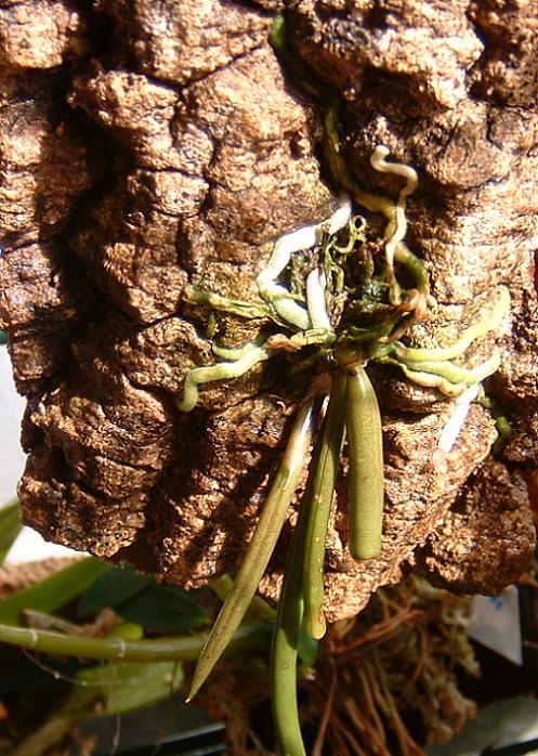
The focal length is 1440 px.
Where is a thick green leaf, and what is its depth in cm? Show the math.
Location: (125, 687)
Edges: (70, 698), (183, 675)
Apparent size = √((183 − 70)² + (698 − 675)²) = 115 px
Real size ≈ 2.7 cm
Depth = focal length × real size ÷ apparent size = 1440 × 2.7 ÷ 115 = 33.8 cm
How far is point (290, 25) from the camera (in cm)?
18.7
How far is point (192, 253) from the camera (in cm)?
19.4
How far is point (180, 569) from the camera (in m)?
0.227
